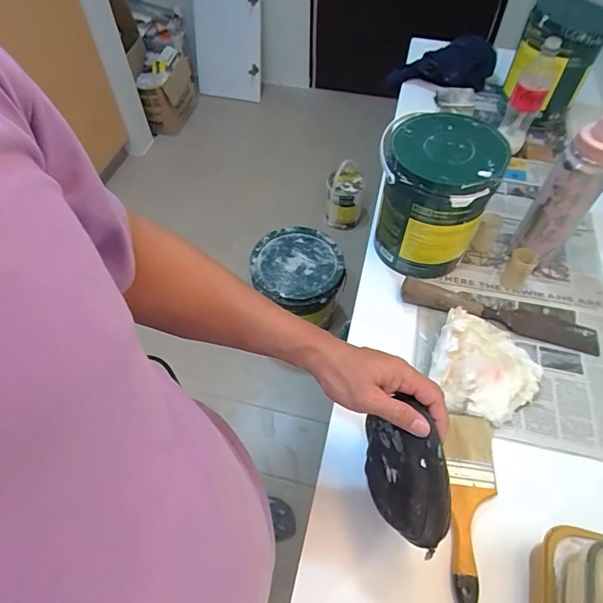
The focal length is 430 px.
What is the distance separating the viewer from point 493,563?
50.8 centimetres

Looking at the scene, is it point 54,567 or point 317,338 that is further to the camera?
point 317,338

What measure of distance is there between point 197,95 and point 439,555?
2.200m

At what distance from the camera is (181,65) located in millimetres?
2068

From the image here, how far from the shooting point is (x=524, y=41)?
0.831 m

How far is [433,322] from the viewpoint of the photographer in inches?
27.18

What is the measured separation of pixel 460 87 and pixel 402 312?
0.586m

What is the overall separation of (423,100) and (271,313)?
840mm

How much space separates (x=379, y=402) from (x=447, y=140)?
0.413m

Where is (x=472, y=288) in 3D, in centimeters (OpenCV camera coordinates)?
(28.8, -2.2, 72.5)

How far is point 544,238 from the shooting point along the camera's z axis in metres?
0.692

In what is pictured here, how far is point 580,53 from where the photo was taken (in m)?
0.783

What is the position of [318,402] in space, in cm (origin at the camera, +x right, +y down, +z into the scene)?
(5.3, 32.3, 137.8)

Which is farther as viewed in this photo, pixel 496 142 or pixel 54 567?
pixel 496 142

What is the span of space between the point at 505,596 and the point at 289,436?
0.914 metres

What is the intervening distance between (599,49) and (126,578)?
1.029 meters

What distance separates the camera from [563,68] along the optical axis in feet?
2.667

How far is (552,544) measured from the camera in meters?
0.469

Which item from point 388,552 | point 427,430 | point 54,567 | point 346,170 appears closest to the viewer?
point 54,567

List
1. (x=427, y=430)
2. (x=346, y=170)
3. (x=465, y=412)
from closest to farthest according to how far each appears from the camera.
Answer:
(x=427, y=430), (x=465, y=412), (x=346, y=170)

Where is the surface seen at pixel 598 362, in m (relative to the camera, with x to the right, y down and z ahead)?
(0.446, 0.092, 0.649)

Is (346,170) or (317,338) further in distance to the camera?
(346,170)

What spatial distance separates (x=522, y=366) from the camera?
0.615 metres
